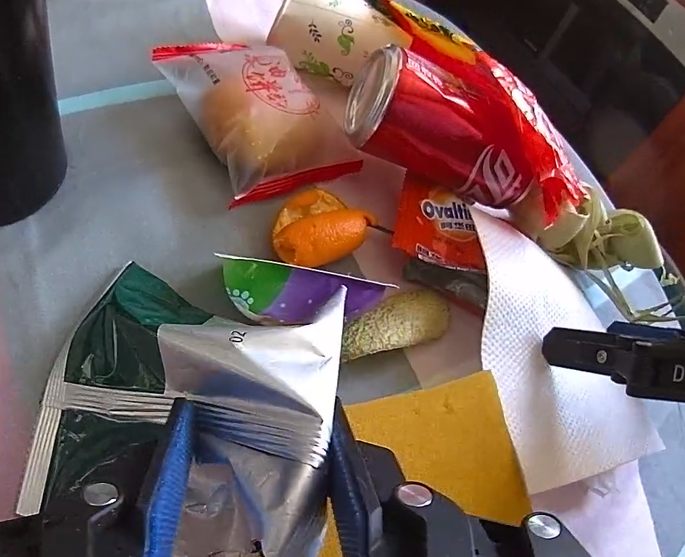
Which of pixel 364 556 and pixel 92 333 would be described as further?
pixel 92 333

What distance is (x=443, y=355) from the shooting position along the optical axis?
20.2cm

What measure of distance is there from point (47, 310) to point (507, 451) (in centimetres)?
18.4

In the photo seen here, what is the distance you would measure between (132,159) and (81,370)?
111mm

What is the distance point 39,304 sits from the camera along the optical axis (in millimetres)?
146

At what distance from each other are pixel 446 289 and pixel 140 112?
18.3 cm

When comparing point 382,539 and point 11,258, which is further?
point 11,258

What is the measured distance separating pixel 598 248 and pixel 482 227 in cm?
10.5

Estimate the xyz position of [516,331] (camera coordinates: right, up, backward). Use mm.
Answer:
(80, -22, -192)

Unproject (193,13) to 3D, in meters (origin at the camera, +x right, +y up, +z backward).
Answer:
(-0.106, 0.211, -0.293)

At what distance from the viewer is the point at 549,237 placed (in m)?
0.238

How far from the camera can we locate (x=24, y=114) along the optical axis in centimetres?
12.2

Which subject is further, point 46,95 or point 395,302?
point 395,302

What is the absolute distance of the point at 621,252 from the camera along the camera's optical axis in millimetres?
240

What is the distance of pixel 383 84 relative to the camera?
0.176m

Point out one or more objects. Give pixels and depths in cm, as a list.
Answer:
- matt yellow sponge (439, 447): 14.4 cm
- silver foil wrapper (259, 375): 9.5 cm
- glossy red metal can (439, 128): 18.6 cm

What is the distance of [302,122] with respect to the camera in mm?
201

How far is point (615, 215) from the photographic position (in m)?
0.249
